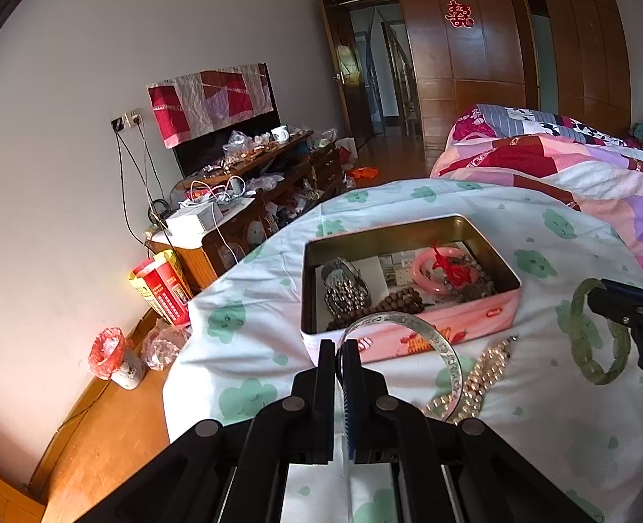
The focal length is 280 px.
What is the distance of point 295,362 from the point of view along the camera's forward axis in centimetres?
24.1

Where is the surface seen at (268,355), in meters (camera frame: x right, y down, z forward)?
(-0.050, 0.088, 0.250)

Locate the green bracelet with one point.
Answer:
[582,354]

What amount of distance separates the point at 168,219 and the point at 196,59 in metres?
1.063

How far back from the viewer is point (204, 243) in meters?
1.065

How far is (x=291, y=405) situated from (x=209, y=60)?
1951 millimetres

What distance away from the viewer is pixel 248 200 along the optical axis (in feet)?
3.964

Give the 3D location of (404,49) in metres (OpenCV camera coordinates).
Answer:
(1.142, -3.108, 3.062)

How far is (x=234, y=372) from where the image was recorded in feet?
0.765

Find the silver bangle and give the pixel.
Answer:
(424, 330)

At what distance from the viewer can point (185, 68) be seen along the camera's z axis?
1.205m

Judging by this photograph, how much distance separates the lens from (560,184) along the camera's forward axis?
1.721ft

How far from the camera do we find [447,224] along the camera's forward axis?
0.321 m

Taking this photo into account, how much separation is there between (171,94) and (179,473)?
1.497 m

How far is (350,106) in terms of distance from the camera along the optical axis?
2982 millimetres

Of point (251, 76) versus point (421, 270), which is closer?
point (421, 270)

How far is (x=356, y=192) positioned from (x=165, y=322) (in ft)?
3.769

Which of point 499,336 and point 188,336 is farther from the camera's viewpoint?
point 188,336

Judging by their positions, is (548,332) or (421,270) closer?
(548,332)

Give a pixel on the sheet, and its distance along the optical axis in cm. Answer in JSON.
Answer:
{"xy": [250, 317], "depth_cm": 29.5}
